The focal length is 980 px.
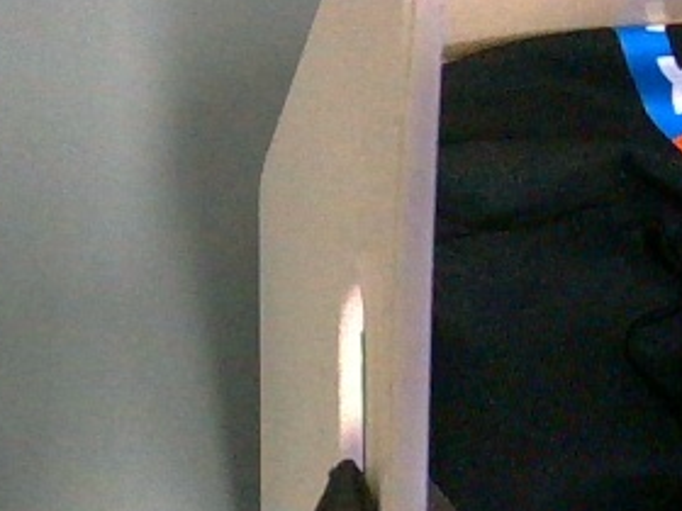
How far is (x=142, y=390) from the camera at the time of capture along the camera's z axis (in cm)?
32.7

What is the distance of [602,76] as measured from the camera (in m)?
0.29

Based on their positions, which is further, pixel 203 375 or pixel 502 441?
pixel 203 375

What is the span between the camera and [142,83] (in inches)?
13.72

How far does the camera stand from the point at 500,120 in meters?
0.29

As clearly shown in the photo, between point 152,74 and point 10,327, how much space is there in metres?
0.10

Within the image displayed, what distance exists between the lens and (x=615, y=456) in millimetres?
275

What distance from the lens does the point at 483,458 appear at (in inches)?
10.52

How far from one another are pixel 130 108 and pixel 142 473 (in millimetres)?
129

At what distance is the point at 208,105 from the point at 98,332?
90mm

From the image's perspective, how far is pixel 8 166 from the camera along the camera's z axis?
0.34 meters

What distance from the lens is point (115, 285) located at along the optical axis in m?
0.33

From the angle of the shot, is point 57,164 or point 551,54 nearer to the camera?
point 551,54

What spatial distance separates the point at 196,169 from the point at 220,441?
0.10 m

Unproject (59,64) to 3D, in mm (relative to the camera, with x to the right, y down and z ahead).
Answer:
(-101, -68, 345)

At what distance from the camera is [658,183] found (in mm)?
291

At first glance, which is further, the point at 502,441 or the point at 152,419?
the point at 152,419

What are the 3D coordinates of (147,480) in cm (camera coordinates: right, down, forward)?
(-6.6, 7.6, 32.1)

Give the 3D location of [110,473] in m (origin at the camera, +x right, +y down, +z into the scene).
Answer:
(-0.078, 0.074, 0.320)

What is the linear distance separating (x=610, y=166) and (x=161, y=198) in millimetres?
150

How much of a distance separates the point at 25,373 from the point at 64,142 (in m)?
0.08
